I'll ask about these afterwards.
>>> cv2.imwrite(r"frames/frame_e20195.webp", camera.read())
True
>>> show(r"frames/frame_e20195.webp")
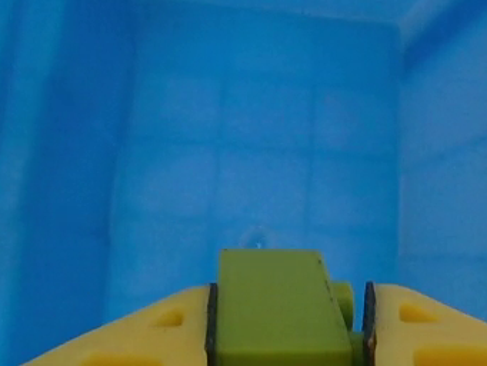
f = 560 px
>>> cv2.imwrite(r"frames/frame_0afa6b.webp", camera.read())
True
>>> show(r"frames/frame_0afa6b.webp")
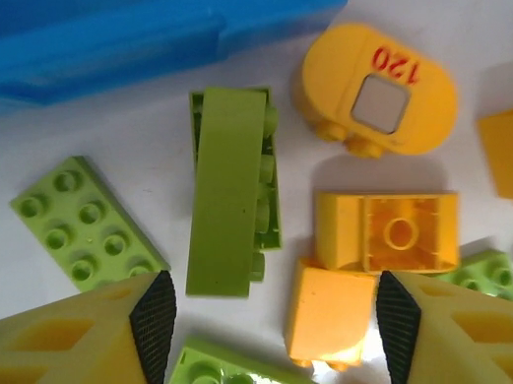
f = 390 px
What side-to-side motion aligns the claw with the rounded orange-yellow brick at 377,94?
3.9 centimeters right
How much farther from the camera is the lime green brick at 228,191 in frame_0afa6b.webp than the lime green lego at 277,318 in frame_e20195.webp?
4.6 centimeters
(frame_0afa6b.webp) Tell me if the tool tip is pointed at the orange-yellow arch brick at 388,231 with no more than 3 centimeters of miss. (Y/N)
N
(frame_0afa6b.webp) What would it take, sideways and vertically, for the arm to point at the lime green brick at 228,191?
1.4 centimeters left, then 0.9 centimeters up
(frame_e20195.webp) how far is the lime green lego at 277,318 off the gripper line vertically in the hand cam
1.7 centimeters up
